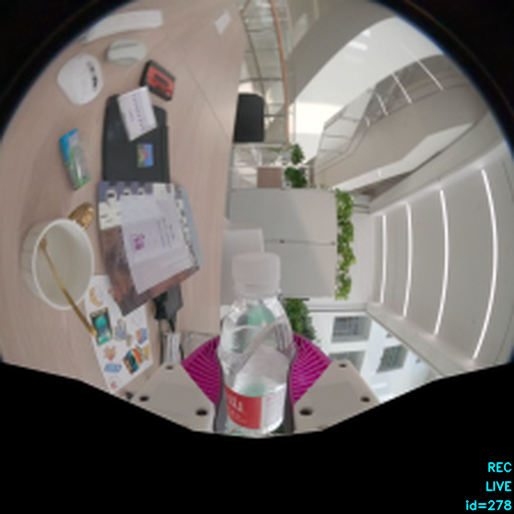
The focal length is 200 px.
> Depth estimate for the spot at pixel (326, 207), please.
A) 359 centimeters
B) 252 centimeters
B
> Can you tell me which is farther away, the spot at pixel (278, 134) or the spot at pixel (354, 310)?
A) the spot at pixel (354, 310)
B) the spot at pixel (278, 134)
A
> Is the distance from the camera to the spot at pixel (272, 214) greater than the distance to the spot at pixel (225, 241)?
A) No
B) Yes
B
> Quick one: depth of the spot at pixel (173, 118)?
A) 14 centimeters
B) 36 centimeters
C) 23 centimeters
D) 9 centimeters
B
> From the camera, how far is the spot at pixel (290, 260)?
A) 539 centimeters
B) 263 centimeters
B
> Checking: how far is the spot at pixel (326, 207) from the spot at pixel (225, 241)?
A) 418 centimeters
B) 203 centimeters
B
